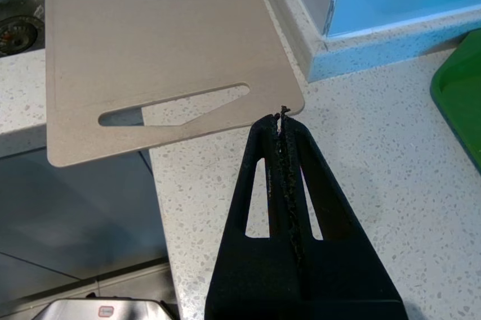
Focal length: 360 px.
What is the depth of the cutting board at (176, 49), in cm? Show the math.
Actual size ≈ 25.4 cm
Endpoints: (46, 51), (283, 48)
Apparent size = √((283 − 46)² + (51 − 48)²) = 237 px
Distance = focal length × actual size / apparent size = 360 × 25.4 / 237 = 38.6 cm
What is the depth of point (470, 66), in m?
0.372
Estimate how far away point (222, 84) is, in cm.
37.0
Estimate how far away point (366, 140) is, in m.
0.347
